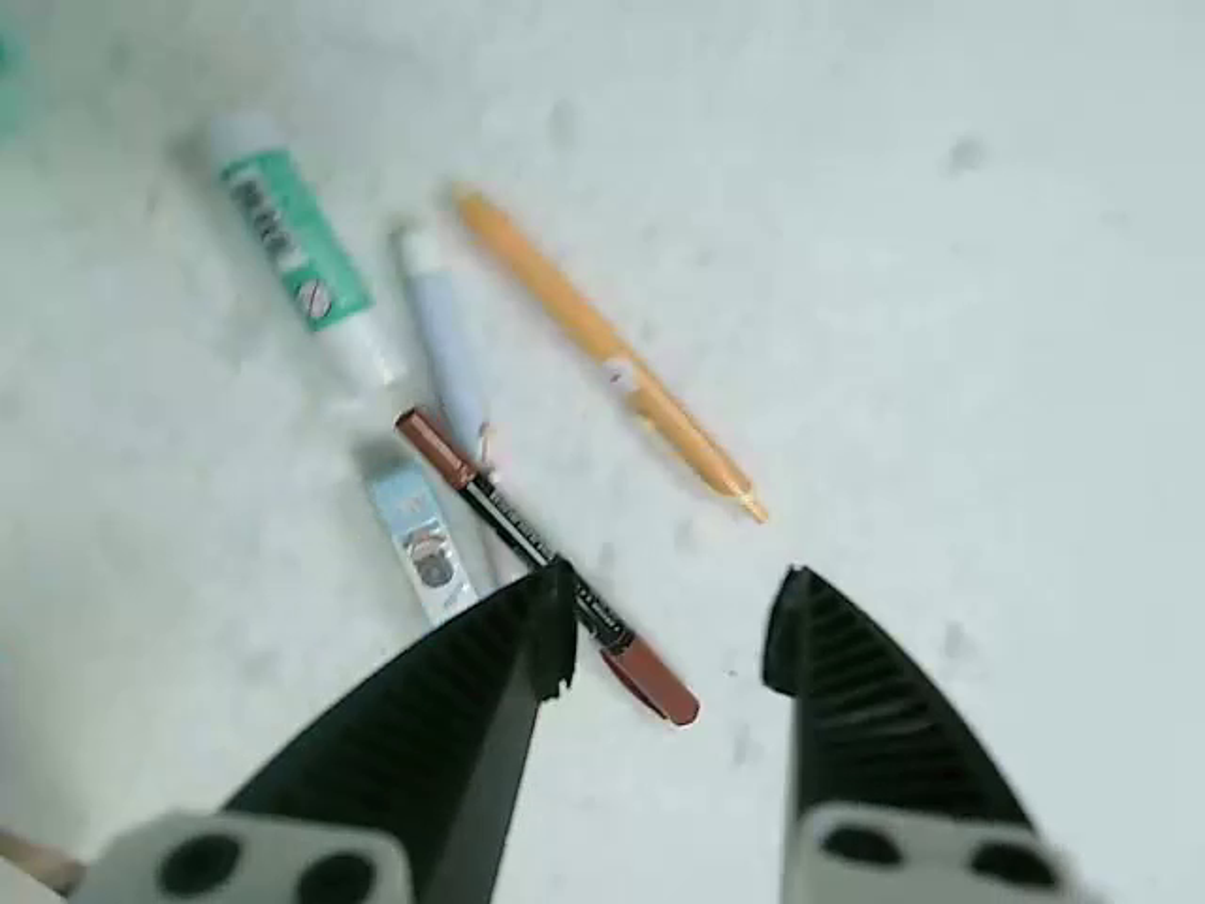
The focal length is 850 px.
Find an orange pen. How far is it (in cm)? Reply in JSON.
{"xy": [607, 353], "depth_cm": 28.0}
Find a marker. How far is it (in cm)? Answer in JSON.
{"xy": [514, 528], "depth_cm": 27.5}
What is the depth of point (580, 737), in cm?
29.4
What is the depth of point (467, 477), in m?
0.27
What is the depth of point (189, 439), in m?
0.24
